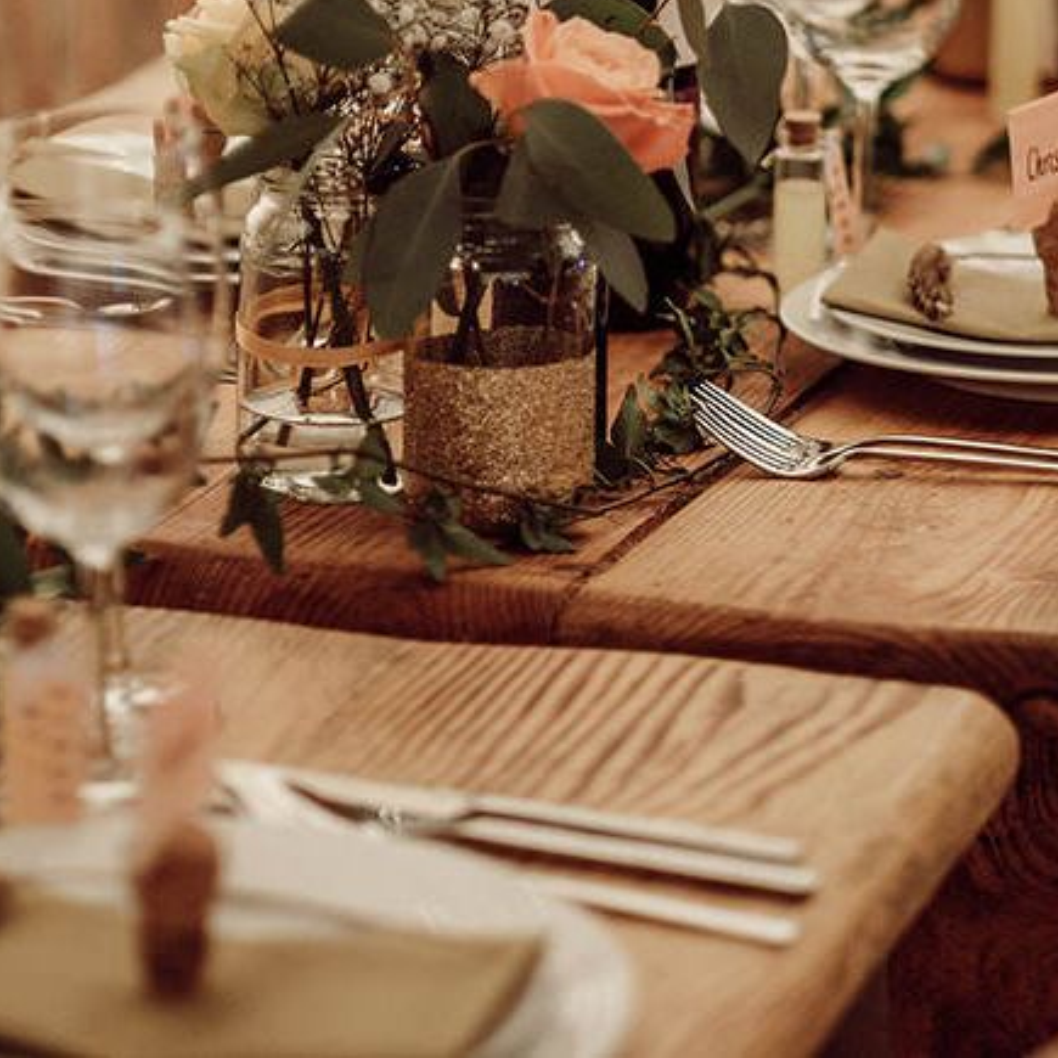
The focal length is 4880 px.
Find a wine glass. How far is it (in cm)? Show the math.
Location: (98, 351)
Endpoints: (88, 798), (103, 108)
Size in the image = sqrt((103 - 88)^2 + (798 - 108)^2) = 690 px
Real size ≈ 21.5 cm
Depth = focal length * real size / size in the image = 4880 * 21.5 / 690 = 152.1 cm
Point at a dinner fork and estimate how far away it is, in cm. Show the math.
Location: (560, 886)
Endpoints: (220, 789), (794, 940)
Size in the image = sqrt((794 - 220)^2 + (940 - 789)^2) = 594 px
Real size ≈ 18.3 cm
Depth = focal length * real size / size in the image = 4880 * 18.3 / 594 = 150.3 cm
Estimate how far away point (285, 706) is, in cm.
165.9
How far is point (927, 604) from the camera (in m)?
1.747
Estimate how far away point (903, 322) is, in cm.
199.5
